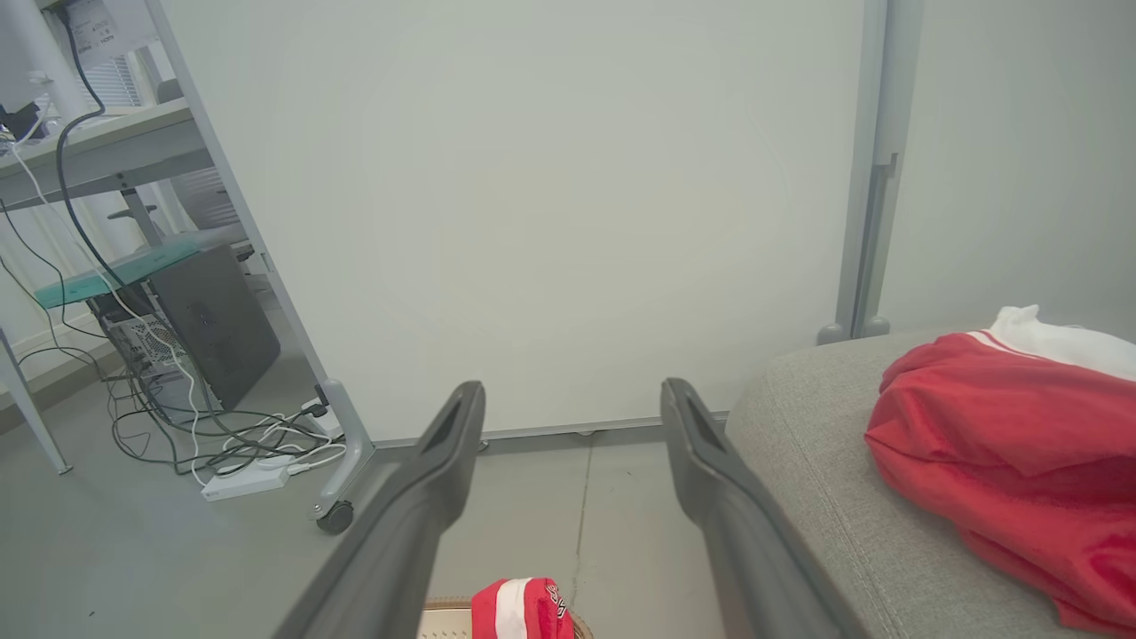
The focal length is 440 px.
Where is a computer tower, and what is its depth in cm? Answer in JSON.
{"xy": [195, 294], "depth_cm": 135.7}
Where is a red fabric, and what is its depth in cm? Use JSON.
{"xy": [999, 436], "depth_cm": 22.3}
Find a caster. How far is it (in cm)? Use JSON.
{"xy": [333, 522], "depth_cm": 82.0}
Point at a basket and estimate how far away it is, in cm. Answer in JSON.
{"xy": [451, 618], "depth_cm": 49.8}
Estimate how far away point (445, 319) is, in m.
0.792
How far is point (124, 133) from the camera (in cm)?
70.7
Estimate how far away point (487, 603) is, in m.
0.477
